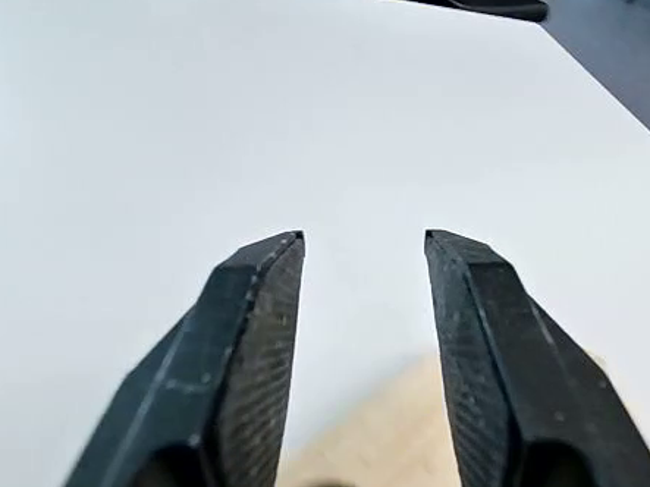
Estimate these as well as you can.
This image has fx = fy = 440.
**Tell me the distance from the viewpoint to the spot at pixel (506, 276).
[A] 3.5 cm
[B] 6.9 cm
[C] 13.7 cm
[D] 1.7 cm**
B

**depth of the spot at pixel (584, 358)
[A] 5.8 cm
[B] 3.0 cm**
A

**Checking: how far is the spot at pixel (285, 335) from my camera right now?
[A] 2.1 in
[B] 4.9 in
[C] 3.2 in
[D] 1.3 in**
C

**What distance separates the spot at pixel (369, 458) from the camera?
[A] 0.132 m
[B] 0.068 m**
A

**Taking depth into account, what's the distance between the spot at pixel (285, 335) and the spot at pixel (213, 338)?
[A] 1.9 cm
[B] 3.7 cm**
A

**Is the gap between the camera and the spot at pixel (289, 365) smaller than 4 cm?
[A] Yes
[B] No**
B

